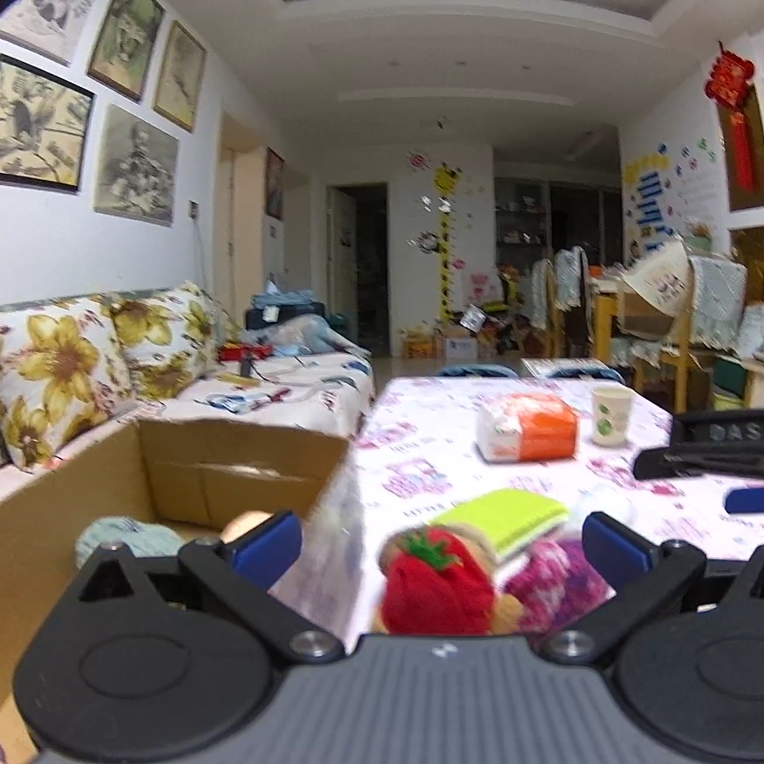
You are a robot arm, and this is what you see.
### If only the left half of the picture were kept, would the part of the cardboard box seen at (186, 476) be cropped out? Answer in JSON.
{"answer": "no"}

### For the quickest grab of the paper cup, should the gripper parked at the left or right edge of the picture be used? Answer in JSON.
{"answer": "right"}

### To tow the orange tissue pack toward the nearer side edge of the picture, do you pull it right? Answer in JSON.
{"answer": "yes"}

